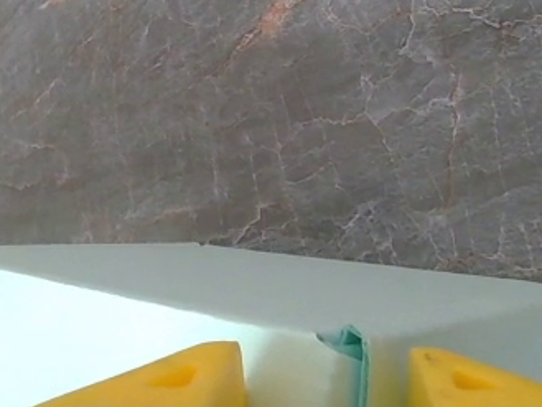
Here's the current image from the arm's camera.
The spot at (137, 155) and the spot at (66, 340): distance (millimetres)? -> 172 millimeters
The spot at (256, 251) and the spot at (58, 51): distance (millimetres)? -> 183 millimeters
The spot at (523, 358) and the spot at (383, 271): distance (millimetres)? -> 62 millimeters
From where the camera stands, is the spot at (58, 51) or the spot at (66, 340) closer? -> the spot at (66, 340)
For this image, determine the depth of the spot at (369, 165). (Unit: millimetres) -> 210 millimeters
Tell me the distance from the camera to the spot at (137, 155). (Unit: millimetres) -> 299 millimeters
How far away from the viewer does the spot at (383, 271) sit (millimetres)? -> 183 millimeters
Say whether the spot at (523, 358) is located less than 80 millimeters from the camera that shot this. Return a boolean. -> false
